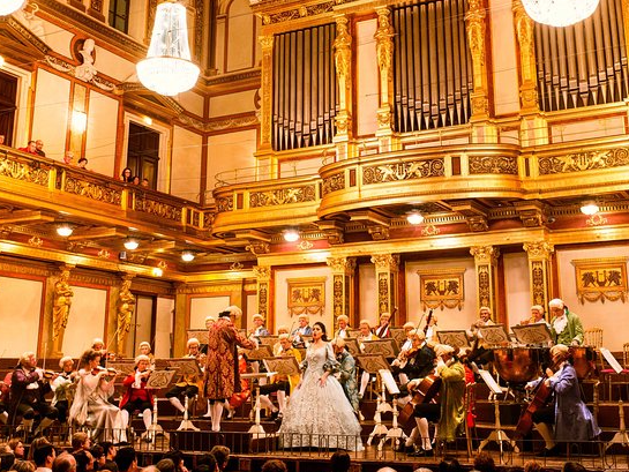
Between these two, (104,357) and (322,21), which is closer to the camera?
(104,357)

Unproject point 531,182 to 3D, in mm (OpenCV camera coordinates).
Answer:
(4079, -998, 13437)

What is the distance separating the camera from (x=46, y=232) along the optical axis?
656 inches

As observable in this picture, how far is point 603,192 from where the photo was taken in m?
12.9

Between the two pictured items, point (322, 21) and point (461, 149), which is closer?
point (461, 149)

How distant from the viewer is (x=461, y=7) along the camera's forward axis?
15580 mm

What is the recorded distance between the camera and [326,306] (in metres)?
16.5

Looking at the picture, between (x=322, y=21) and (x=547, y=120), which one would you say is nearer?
(x=547, y=120)

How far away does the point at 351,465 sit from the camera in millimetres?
7717

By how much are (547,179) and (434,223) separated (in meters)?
2.74

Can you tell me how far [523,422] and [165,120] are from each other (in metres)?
15.0

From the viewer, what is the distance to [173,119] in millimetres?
20694

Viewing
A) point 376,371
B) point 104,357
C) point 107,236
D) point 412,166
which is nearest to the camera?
point 376,371

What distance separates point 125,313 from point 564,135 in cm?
1158

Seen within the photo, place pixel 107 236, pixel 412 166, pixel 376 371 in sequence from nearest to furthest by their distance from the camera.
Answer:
pixel 376 371
pixel 412 166
pixel 107 236

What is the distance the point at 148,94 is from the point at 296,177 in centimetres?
594

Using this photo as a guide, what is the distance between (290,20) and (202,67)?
4.66 meters

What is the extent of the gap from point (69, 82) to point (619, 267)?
522 inches

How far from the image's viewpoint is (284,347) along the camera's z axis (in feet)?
36.1

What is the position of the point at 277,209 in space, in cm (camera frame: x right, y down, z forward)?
(-81, -59, 1592)

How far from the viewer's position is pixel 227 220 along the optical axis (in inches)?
648

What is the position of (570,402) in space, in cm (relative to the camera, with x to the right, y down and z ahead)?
(283, 183, 787)

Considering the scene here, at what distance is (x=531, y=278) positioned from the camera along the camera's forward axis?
1396 centimetres
